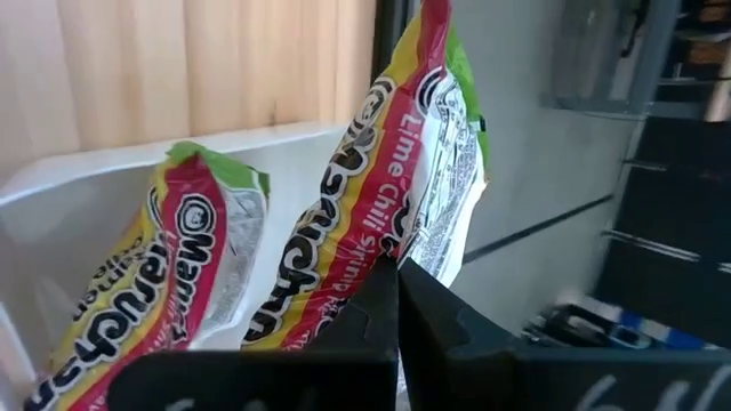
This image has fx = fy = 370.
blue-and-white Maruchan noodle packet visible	no
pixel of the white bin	[136, 182]
